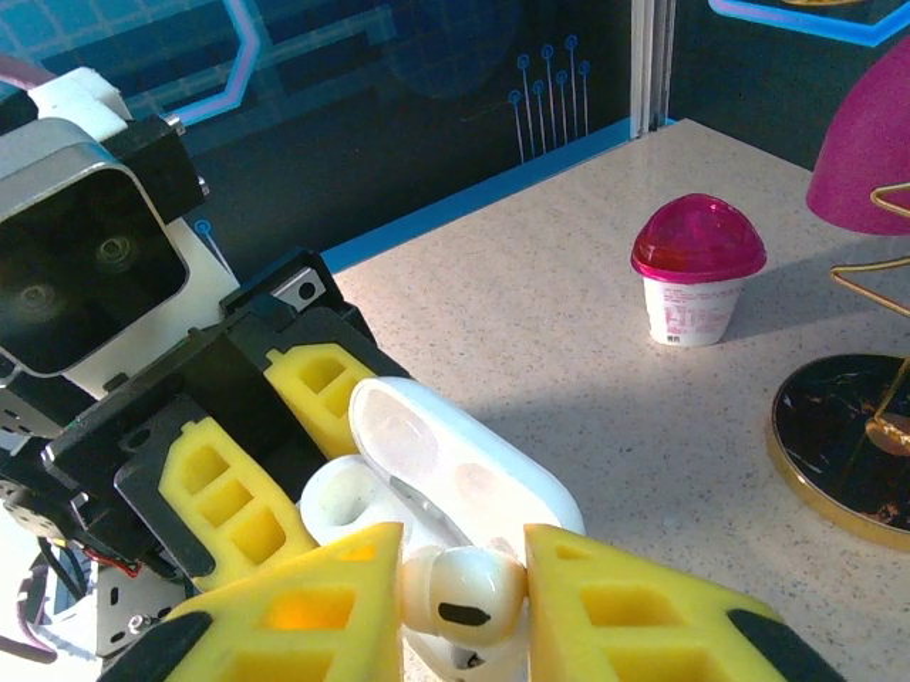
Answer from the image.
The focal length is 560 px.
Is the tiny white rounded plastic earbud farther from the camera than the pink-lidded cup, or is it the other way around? the pink-lidded cup
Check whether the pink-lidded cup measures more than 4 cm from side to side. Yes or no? yes
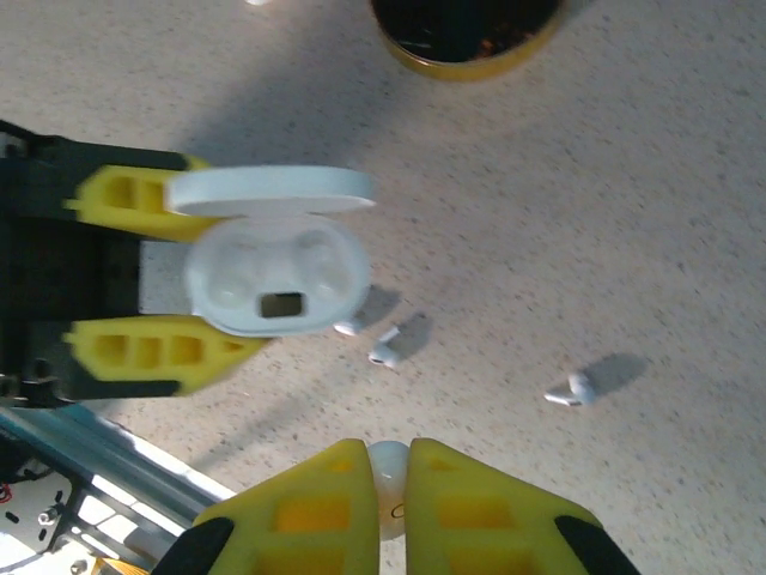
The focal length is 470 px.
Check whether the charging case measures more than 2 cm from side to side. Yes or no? yes
